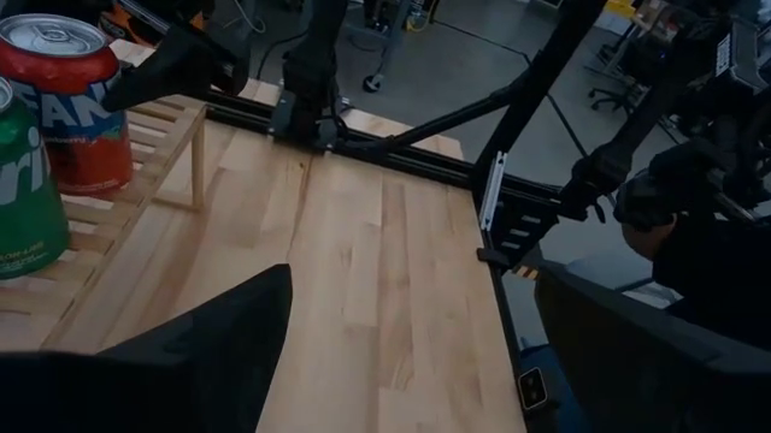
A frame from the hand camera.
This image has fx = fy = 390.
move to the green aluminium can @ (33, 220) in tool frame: left by 9 inches, down by 1 inch, forward by 5 inches
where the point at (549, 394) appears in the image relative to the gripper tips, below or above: below
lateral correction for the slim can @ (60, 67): left
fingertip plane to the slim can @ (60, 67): 6 inches
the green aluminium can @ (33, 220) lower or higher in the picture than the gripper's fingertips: higher
